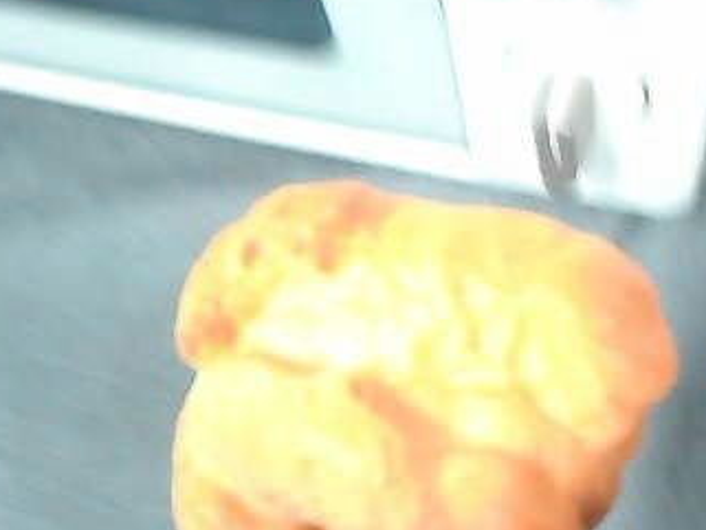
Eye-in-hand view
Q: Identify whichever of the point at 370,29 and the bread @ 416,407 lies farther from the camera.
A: The point at 370,29.
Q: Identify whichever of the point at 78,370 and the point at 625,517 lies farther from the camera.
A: The point at 78,370.
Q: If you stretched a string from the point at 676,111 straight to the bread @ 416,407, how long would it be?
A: 18.0 centimeters.
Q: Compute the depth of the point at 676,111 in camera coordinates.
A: 24.4 centimeters.
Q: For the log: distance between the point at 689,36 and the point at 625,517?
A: 13.8 centimeters.
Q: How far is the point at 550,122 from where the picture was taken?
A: 23.6 centimeters.
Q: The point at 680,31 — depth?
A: 21.8 centimeters.
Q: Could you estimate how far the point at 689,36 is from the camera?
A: 21.9 centimeters.
